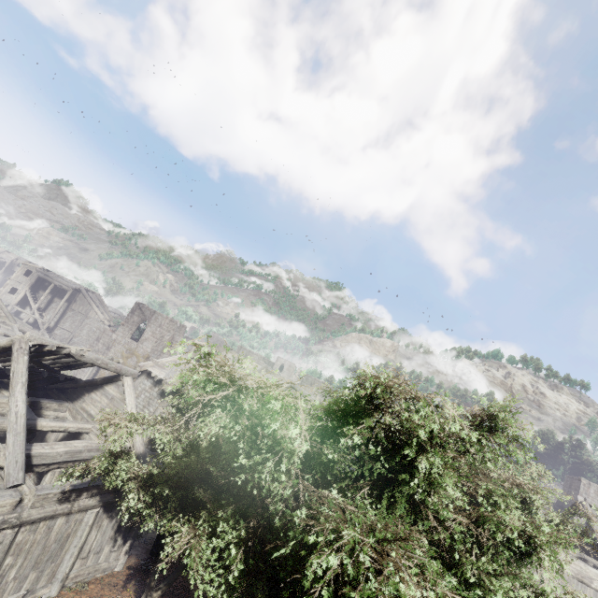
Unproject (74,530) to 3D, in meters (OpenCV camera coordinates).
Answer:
(-7.27, 7.48, 9.67)

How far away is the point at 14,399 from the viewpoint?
9.68m

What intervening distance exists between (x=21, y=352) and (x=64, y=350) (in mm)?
1506

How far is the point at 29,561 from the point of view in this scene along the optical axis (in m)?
8.67

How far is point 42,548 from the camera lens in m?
8.92

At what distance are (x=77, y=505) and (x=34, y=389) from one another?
9.27m

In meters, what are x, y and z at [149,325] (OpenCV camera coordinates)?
(-17.70, 3.14, 35.28)

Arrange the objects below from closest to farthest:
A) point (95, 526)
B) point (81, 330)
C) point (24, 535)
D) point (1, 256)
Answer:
point (24, 535) < point (95, 526) < point (81, 330) < point (1, 256)

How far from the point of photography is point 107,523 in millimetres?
10703

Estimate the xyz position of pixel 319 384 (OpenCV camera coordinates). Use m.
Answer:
(3.43, 14.62, 51.12)

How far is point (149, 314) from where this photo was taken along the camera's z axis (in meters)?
35.9

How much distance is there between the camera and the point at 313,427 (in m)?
4.78

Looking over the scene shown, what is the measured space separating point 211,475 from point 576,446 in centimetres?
8760

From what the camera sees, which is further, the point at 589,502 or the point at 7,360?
the point at 589,502

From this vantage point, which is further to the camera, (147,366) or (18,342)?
(147,366)

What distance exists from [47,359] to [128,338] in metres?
24.3

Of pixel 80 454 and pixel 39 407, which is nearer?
pixel 80 454

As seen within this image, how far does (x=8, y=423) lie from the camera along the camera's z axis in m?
9.24

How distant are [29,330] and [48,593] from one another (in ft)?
74.3

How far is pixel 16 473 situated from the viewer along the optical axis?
8.49 meters

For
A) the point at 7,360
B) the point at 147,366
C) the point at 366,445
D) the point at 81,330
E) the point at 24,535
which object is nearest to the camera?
the point at 366,445

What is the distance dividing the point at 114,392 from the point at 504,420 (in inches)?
631

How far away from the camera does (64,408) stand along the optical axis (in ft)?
48.2
